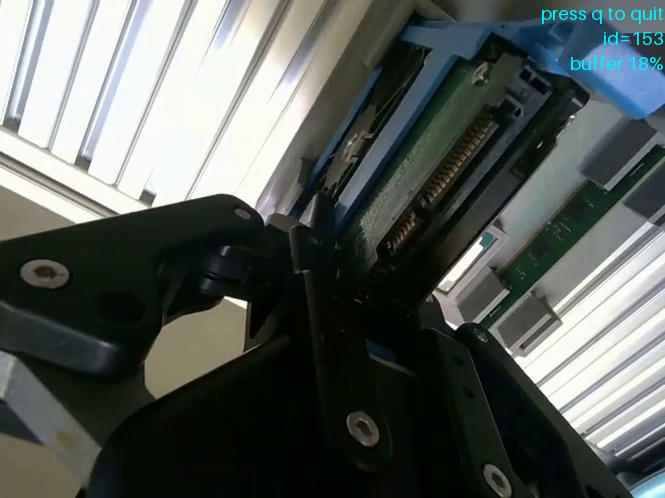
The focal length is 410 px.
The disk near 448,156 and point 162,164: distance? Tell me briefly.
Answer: Looks like 193 millimeters.
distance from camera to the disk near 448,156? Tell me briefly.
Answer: Close to 104 millimeters.
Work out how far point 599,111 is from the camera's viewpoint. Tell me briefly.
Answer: Around 216 millimeters.
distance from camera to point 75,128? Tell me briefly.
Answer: Approximately 236 millimeters.
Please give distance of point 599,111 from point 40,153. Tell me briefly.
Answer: 319 millimeters
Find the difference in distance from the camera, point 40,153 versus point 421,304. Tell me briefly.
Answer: Approximately 129 millimeters.
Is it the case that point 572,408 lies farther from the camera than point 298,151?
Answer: yep
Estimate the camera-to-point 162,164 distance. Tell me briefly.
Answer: Close to 245 millimeters.
